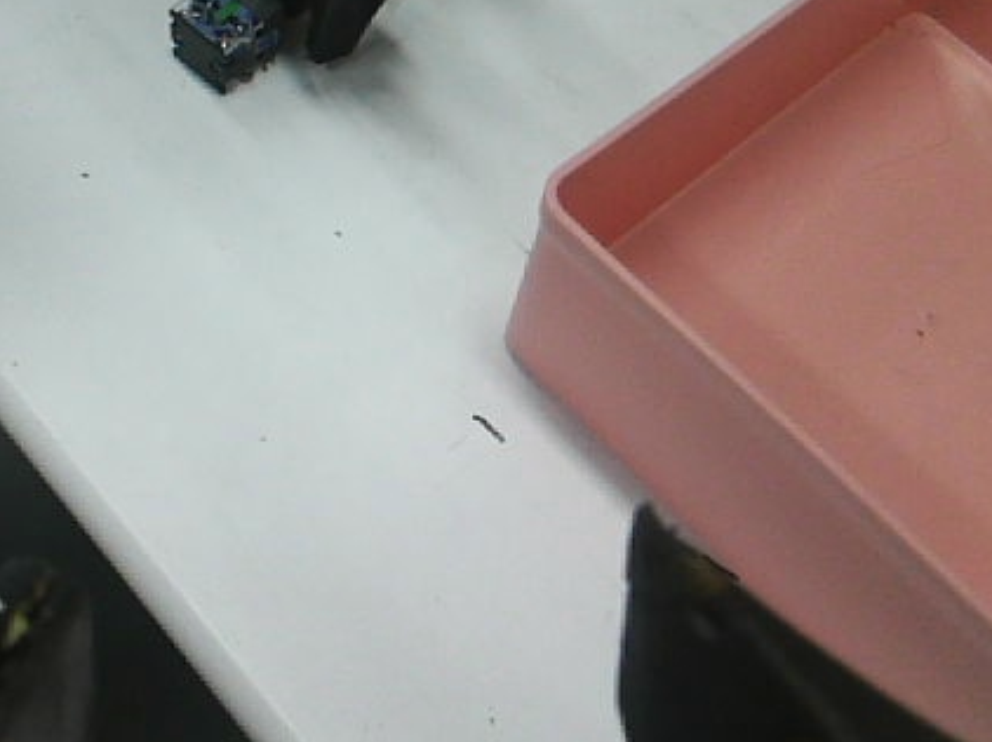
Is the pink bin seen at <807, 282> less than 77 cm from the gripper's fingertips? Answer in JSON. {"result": true}
